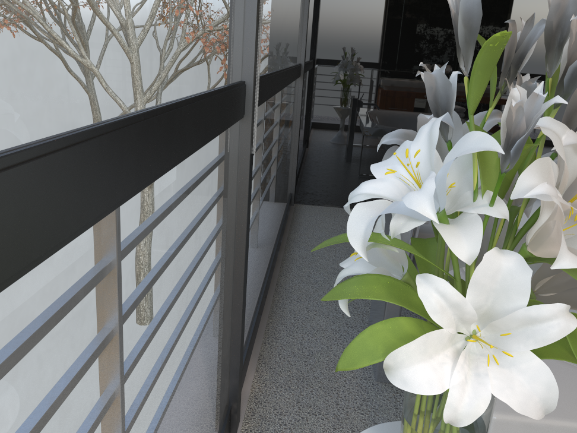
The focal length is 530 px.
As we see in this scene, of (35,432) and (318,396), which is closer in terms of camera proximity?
(318,396)

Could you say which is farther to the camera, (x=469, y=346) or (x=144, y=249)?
(x=144, y=249)

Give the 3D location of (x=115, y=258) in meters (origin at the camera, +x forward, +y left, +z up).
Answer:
(3.18, 1.05, -0.25)

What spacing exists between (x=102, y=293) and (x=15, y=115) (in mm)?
1627

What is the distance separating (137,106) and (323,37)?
4806 millimetres

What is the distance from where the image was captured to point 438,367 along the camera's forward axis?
63 cm

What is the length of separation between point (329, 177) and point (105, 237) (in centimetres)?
175

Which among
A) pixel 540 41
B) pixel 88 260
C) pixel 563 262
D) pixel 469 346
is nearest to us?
pixel 563 262

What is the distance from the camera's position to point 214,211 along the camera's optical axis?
1.37 metres

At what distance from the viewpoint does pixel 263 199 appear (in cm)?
298

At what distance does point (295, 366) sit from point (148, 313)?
265 inches

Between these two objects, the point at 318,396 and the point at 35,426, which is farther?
the point at 35,426

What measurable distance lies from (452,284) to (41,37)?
13214 mm

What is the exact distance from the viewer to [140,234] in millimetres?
3117

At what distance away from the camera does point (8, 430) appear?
1722 mm

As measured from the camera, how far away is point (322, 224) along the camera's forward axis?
374 centimetres

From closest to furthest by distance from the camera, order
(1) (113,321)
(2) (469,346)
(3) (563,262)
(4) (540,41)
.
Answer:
(3) (563,262)
(2) (469,346)
(1) (113,321)
(4) (540,41)

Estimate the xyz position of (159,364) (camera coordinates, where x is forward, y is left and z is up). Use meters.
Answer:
(2.56, 0.62, -0.72)

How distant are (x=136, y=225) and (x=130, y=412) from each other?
149 centimetres

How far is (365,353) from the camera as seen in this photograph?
66cm

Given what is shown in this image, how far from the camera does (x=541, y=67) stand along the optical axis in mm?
3757

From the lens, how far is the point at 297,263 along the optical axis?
3.03m

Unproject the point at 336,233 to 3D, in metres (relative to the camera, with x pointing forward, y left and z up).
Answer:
(3.59, -0.33, -0.11)
